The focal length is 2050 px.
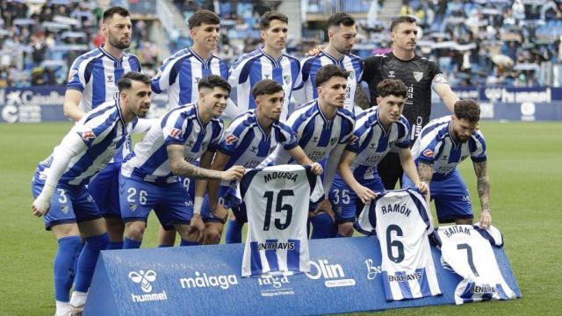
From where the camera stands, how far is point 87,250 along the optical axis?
16.1 m

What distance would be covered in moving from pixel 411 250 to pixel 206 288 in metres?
2.26

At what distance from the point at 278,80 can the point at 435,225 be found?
749 cm

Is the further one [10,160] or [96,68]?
[10,160]

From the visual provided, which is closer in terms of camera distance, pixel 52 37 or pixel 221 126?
pixel 221 126

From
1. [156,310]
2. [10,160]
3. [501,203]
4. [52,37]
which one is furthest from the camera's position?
[52,37]

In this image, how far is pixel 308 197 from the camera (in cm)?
1551

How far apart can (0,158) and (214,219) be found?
27734mm

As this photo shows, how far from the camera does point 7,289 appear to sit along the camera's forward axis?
1753 centimetres

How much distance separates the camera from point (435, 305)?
52.3 feet

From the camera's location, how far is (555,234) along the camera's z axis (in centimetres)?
2337

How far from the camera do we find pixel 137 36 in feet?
259

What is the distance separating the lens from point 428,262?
16.3m

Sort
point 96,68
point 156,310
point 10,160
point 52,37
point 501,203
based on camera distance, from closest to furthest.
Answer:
1. point 156,310
2. point 96,68
3. point 501,203
4. point 10,160
5. point 52,37

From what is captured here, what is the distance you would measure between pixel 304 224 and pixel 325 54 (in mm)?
3961

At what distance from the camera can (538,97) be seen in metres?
67.4

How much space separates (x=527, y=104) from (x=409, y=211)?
170 feet

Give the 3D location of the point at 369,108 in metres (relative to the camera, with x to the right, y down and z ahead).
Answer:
(0.81, -0.46, 18.86)

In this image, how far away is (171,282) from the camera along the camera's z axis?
1447cm

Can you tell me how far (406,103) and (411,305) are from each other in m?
4.54

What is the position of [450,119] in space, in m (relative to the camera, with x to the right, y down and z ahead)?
(1.47, -0.33, 17.78)

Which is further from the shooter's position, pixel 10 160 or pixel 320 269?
pixel 10 160

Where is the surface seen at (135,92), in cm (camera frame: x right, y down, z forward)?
(-104, -47, 1463)
